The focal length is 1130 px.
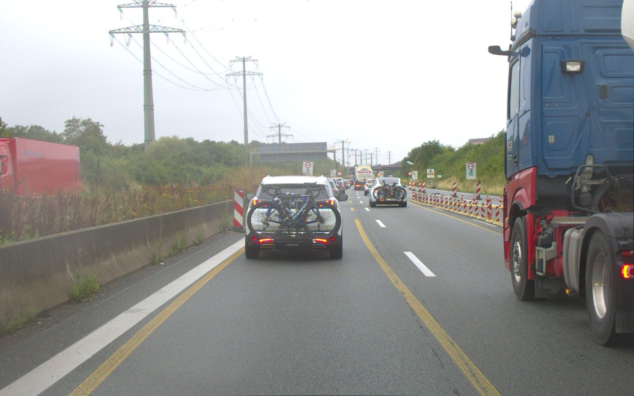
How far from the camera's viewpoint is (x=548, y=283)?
12.8 m

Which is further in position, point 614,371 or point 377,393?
point 614,371

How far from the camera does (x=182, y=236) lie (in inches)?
902

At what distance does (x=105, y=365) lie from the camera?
9233mm

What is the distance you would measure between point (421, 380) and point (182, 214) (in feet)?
49.8

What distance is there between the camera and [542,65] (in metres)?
13.0

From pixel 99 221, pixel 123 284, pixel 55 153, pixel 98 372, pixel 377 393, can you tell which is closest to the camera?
pixel 377 393

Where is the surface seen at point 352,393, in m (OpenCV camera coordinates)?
(0.27, 1.42, 8.08)

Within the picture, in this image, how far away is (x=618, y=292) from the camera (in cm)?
984

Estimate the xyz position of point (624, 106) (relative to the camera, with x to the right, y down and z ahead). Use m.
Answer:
(3.44, -0.96, 12.57)

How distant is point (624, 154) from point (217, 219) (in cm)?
1809

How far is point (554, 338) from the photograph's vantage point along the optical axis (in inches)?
433

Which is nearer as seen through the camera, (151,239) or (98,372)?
(98,372)

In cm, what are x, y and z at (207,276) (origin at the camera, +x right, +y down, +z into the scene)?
(-165, 127, 1748)

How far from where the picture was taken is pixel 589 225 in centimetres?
1243

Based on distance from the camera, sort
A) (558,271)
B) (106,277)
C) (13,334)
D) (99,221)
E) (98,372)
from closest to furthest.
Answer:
(98,372)
(13,334)
(558,271)
(106,277)
(99,221)

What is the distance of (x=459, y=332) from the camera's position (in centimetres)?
1144

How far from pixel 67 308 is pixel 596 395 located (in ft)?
22.2

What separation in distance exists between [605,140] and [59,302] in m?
6.37

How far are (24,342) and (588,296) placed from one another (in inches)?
212

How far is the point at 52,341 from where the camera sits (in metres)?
10.6

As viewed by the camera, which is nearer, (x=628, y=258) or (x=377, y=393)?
(x=377, y=393)

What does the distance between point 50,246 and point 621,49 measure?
681 centimetres
